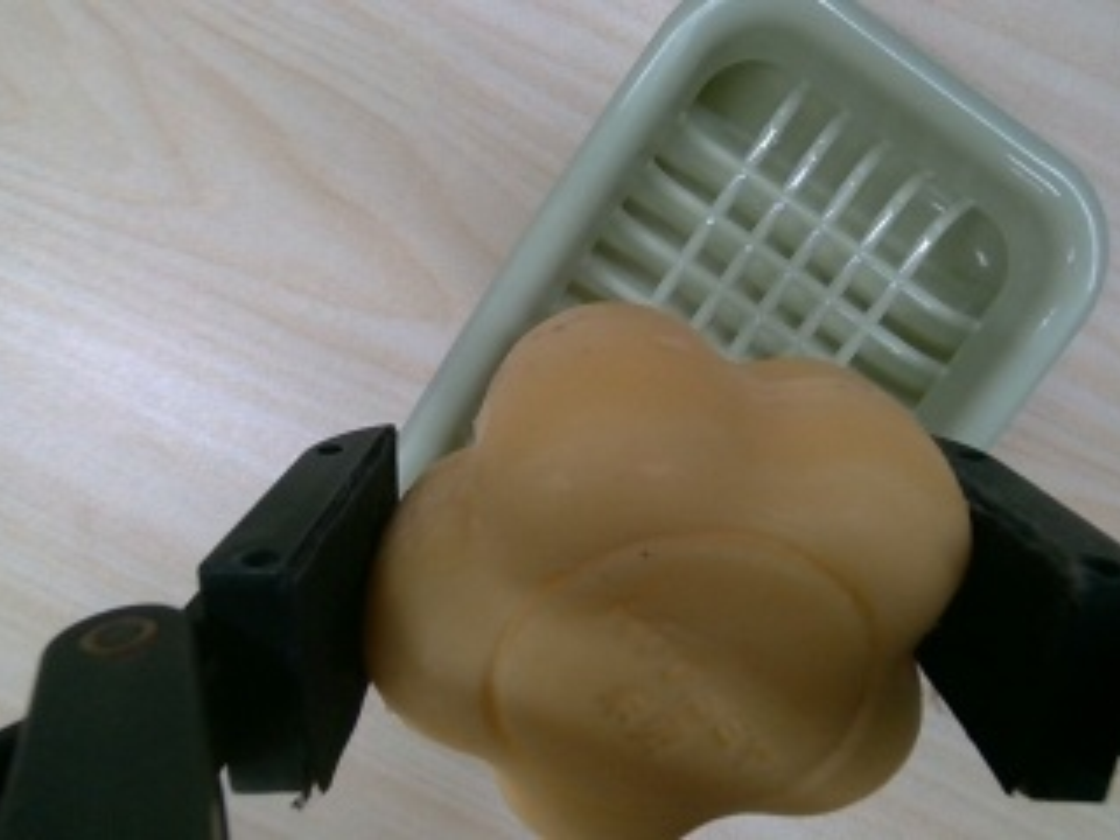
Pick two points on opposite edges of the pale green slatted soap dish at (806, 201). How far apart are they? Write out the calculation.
Actual size ≈ 9.4 cm
Edge pixels: (520, 243), (1096, 208)
Size in the image = √((1096 − 520)² + (243 − 208)²) = 577 px
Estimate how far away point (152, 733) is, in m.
0.054
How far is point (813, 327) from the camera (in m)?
0.144
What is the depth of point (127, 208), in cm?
15.8
